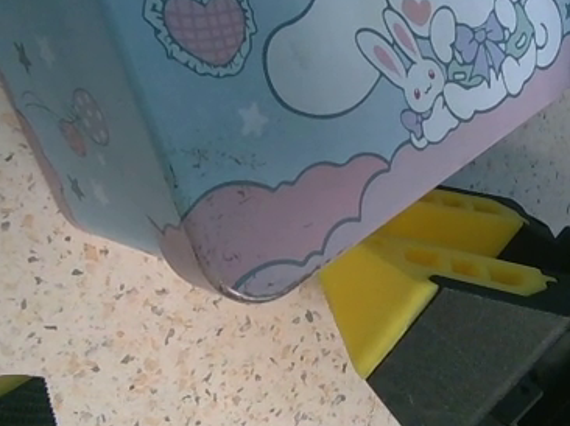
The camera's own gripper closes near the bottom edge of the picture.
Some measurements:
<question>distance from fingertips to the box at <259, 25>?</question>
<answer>2.5 inches</answer>
